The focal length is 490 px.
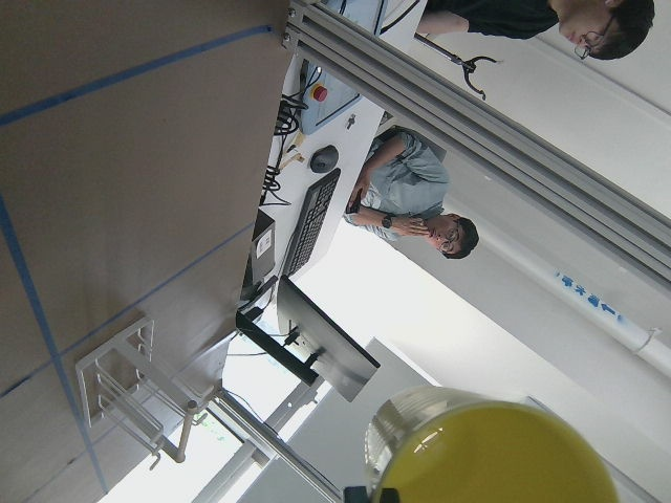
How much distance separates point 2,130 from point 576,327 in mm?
2545

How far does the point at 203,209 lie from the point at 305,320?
550mm

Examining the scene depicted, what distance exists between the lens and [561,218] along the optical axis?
0.529 m

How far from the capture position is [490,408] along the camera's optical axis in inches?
8.47

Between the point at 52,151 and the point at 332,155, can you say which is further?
the point at 332,155

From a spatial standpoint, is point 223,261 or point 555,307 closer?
point 223,261

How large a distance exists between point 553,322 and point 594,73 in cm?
117.2

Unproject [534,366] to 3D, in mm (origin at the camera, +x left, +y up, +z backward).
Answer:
(-967, -547, -2380)

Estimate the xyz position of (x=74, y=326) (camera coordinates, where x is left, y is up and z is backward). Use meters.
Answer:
(0.348, -0.096, -0.649)

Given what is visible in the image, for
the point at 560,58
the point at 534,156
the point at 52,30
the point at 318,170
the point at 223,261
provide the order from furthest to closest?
1. the point at 560,58
2. the point at 318,170
3. the point at 223,261
4. the point at 534,156
5. the point at 52,30

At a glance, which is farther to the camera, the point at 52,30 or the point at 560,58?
the point at 560,58

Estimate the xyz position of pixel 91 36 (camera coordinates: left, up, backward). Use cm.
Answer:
(20.4, 18.2, -40.6)

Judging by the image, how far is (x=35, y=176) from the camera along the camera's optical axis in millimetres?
447

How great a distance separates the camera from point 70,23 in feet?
1.258

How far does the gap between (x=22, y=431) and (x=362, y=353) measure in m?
0.650

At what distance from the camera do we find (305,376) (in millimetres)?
1315

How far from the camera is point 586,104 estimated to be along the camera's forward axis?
2255mm

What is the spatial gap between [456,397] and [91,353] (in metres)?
0.676

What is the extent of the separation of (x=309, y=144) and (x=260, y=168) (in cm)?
38.2

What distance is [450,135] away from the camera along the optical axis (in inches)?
21.80

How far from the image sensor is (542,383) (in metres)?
2.409

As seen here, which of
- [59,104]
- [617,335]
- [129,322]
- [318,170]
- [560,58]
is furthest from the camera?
[617,335]

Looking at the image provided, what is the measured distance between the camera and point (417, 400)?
0.213 m
